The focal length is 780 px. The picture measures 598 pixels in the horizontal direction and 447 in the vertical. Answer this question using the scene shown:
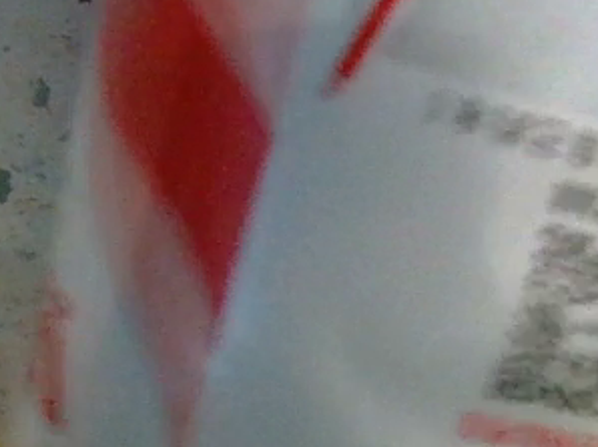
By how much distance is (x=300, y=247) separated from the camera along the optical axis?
53 millimetres

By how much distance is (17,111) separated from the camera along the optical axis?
91 millimetres

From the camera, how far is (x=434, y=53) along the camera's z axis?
4.9 cm

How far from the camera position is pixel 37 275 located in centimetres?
9.8

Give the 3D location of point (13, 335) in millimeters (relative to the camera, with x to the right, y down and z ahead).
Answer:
(-36, 14, 99)

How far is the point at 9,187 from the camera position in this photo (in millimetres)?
94

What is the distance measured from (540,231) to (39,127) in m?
0.06

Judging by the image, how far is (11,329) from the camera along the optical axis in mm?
99

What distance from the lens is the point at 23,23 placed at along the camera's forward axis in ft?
0.29

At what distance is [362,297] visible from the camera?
0.05 meters

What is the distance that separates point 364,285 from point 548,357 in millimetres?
13

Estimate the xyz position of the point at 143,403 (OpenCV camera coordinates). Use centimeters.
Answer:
(-1.1, 1.3, 5.8)

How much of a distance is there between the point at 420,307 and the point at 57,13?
6.0 cm

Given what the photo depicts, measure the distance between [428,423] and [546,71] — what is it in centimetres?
2.5
